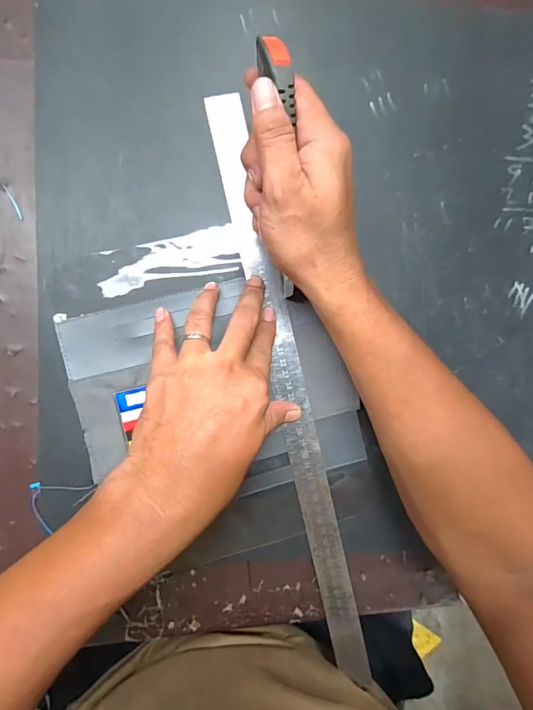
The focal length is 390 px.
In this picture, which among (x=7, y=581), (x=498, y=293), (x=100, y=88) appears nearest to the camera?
(x=7, y=581)

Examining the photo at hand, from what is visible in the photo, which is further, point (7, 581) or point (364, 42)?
point (364, 42)

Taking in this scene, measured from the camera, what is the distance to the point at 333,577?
1.122 ft

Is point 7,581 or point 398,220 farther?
point 398,220

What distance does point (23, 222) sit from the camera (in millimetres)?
300

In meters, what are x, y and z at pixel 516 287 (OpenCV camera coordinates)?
(0.225, -0.061, 0.354)

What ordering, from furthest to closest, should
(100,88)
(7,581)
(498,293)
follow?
1. (498,293)
2. (100,88)
3. (7,581)

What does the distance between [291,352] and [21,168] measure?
0.252 m

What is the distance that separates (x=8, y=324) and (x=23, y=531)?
0.164 m

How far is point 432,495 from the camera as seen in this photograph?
0.268 meters

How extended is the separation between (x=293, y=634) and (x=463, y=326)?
13.48 inches

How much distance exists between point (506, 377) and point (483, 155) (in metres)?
0.199

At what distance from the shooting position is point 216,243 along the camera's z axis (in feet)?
1.061

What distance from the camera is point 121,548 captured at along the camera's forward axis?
0.211 m

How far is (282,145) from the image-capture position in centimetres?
23.0

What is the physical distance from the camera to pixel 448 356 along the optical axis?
1.134ft

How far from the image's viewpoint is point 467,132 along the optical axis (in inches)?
13.52

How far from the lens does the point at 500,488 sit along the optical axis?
25.6 cm

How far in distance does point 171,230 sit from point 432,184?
22.7 cm

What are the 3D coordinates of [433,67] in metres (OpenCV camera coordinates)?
(0.143, -0.246, 0.336)

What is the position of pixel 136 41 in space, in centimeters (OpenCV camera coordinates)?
(-10.1, -24.4, 30.5)

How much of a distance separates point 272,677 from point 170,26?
510mm

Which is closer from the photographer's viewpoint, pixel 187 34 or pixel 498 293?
pixel 187 34
